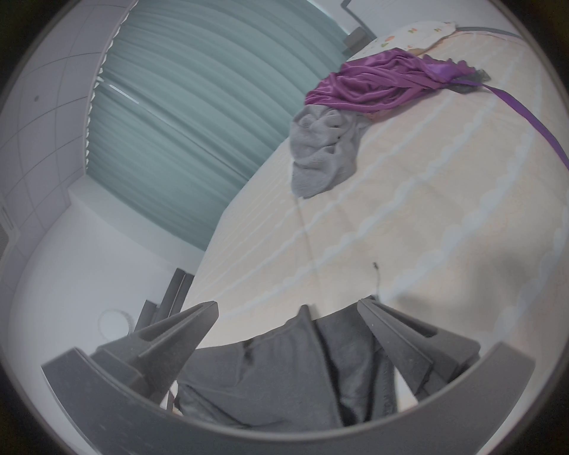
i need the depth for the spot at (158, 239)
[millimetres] approx. 2005 millimetres
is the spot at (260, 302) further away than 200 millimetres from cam yep
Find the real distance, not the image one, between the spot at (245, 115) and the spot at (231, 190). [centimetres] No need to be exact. approx. 82 centimetres
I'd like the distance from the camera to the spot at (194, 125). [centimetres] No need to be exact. approx. 119 centimetres
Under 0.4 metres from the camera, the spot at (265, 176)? nope
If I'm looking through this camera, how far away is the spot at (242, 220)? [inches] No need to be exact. approx. 25 inches
